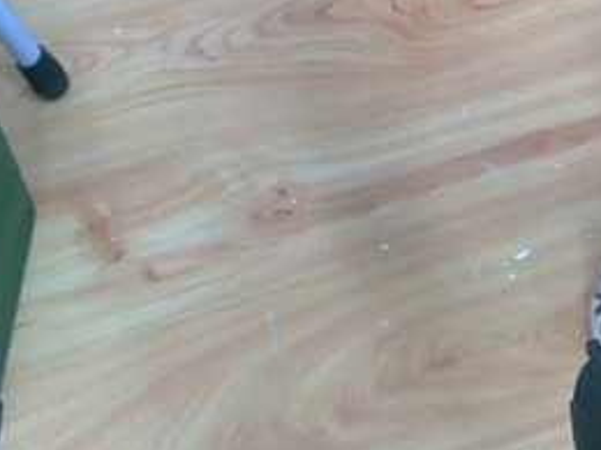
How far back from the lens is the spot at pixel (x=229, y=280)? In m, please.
Close to 0.491 metres.
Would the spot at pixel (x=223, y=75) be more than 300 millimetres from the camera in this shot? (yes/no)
Yes
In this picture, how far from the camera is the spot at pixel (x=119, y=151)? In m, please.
Looks like 0.512 metres.
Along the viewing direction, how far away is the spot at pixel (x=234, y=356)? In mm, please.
I'd estimate 477 millimetres.
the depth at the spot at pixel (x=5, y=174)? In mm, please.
It's roughly 427 millimetres from the lens.
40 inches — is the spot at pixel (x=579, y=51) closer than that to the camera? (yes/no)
Yes
